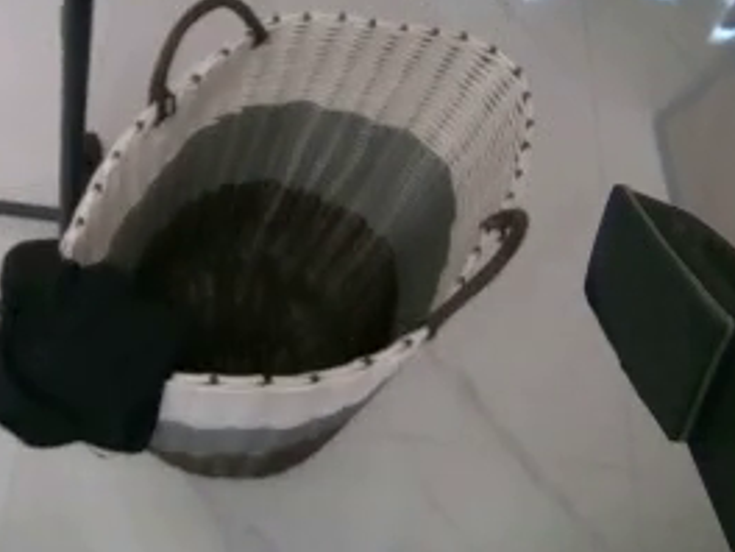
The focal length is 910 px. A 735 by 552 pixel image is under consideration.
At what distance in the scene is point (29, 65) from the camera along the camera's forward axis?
4.110 ft

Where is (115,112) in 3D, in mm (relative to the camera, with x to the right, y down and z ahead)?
(-368, -239, 1270)

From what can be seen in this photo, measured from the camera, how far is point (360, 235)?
115.2 centimetres

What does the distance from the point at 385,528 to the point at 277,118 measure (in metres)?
0.53

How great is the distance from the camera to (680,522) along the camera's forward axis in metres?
1.28

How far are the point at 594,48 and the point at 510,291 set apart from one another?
1.678ft

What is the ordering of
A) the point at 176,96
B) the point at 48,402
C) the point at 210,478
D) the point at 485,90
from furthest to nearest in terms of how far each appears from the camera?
1. the point at 210,478
2. the point at 485,90
3. the point at 176,96
4. the point at 48,402

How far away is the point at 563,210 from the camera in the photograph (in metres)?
1.44

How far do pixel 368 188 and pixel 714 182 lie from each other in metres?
0.63

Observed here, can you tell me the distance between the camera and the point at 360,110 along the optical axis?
1.00 metres

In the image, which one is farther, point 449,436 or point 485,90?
point 449,436

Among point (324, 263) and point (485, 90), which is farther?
point (324, 263)

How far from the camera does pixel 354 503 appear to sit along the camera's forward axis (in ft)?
3.78

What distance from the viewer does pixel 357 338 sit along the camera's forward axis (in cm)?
115.0

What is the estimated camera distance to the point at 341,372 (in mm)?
706

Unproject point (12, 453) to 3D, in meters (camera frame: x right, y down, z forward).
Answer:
(-0.424, 0.214, 1.031)

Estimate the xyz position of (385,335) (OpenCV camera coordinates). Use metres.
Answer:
(0.016, 0.069, 1.082)

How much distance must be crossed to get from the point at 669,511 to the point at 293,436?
62.3 cm

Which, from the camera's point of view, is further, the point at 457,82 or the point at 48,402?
the point at 457,82

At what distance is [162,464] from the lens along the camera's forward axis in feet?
3.58

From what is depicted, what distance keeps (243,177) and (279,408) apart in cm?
41.4

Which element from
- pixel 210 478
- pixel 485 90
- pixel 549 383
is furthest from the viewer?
pixel 549 383

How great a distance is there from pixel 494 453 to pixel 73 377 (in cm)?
72.6
